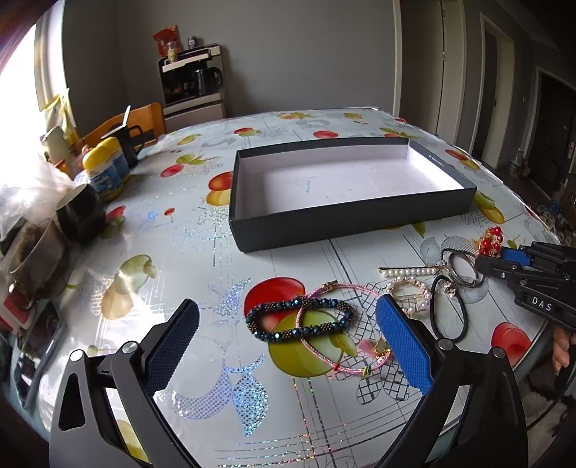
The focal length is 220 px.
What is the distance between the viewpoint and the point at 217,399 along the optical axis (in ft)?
0.367

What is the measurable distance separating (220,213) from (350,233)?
0.498ft

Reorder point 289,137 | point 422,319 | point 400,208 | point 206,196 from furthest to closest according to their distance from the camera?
point 289,137
point 206,196
point 400,208
point 422,319

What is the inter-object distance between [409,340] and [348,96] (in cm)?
169.8

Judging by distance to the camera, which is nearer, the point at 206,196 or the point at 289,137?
the point at 206,196

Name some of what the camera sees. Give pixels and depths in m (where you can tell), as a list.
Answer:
- pearl ring clip [410, 293]
- dark blue beaded bracelet [299, 319]
- black hair tie [448, 311]
- empty dark box [248, 223]: 0.182 m
- wooden chair [144, 119]: 0.587 m
- pearl hair clip [410, 271]: 0.171 m

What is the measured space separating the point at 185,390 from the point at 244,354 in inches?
2.06

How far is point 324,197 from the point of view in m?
0.260

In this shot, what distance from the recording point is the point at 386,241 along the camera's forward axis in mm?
205

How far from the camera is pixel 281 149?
30.8cm

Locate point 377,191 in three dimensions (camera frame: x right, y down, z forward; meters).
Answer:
(0.114, -0.059, 0.263)

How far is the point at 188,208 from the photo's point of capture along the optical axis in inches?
10.77

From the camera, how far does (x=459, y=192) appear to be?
19.6cm

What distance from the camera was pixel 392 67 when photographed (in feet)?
3.865

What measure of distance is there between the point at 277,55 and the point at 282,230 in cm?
146.1

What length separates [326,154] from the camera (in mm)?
321

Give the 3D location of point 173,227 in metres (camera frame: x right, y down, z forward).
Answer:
(-0.141, -0.013, 0.247)

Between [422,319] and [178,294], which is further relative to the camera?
[178,294]
